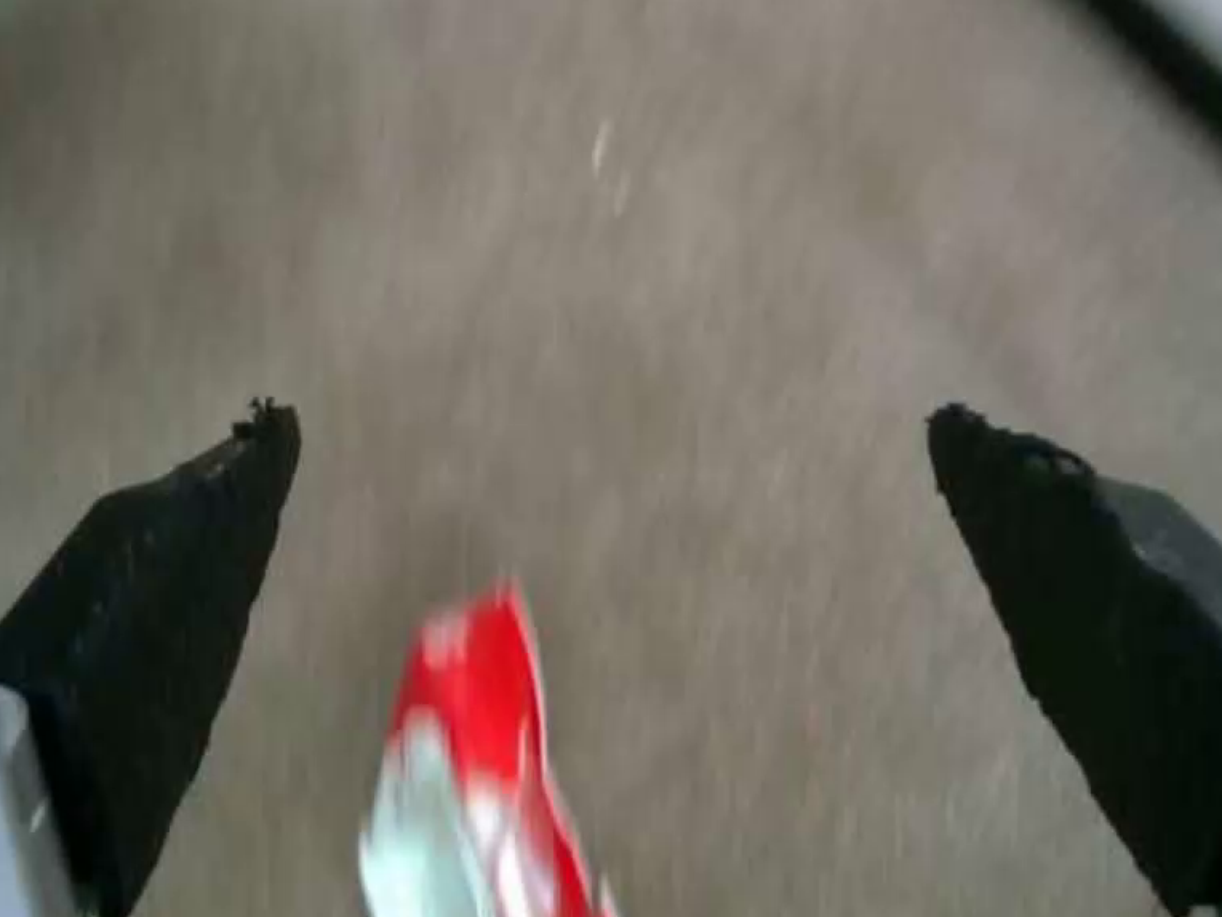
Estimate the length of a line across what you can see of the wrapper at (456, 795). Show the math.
Physical span: about 7.5 cm
Edges: (364, 823), (551, 767)
Apparent span = sqrt((551 - 364)^2 + (823 - 767)^2) = 195 px
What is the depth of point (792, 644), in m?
0.371
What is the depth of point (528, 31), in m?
0.454
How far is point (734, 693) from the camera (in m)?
0.356
